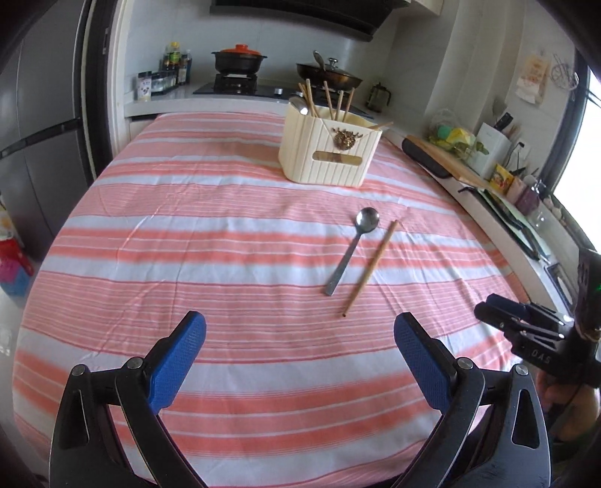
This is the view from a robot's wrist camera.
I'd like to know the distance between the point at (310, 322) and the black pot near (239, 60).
roughly 1012 mm
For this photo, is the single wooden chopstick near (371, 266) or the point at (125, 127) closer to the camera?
the single wooden chopstick near (371, 266)
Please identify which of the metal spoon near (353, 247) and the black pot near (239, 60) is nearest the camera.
the metal spoon
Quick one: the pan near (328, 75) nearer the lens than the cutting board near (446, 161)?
nope
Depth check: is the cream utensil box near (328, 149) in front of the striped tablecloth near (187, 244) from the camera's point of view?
nope
